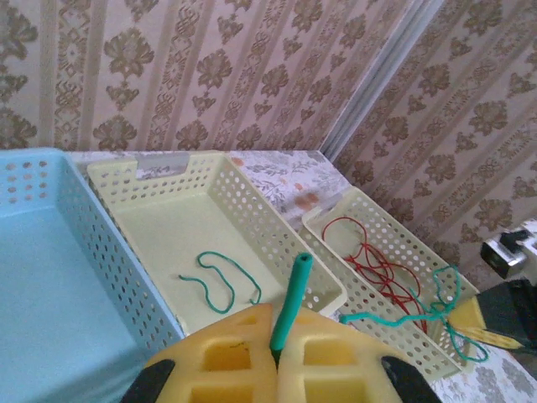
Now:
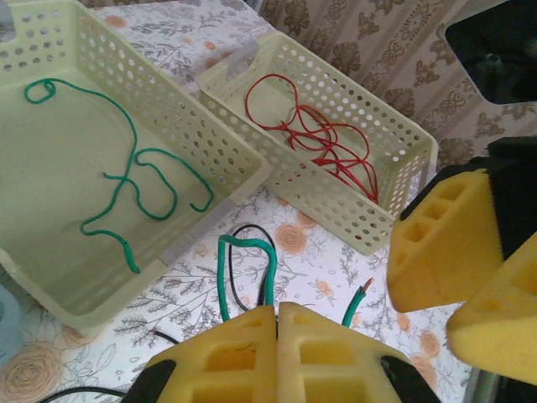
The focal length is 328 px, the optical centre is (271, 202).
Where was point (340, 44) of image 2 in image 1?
[397, 198]
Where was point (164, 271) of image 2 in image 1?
hidden
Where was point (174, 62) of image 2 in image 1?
[273, 196]
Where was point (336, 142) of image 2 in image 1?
[392, 279]
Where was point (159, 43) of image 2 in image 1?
[264, 180]
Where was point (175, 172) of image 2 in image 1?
[270, 281]
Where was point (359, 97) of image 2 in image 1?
[415, 246]
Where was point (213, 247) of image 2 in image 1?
hidden
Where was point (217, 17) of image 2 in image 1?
[304, 165]
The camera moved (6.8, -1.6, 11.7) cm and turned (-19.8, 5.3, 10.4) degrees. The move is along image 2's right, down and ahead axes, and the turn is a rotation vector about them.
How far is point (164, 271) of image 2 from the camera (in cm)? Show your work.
Match in image 1: hidden, so can't triangulate
Depth by eye ≈ 22.4 cm
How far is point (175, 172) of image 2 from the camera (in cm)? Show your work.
Match in image 1: (270, 281)
Lens distortion: small
With the camera's turn undone = (270, 281) rotated by (19.8, -5.3, -10.4) degrees = (244, 168)
Shift in x = 244 - 175 = 69 px
Pixels from centre = 244 - 271 = -27 px
Depth = (focal length × move right - pixels from centre × move ahead) / shift = (328 × 6.8 - (-27) × 11.7) / 69 = (2230.4 - (-315.9)) / 69 = 2546.3 / 69 = 36.9 cm
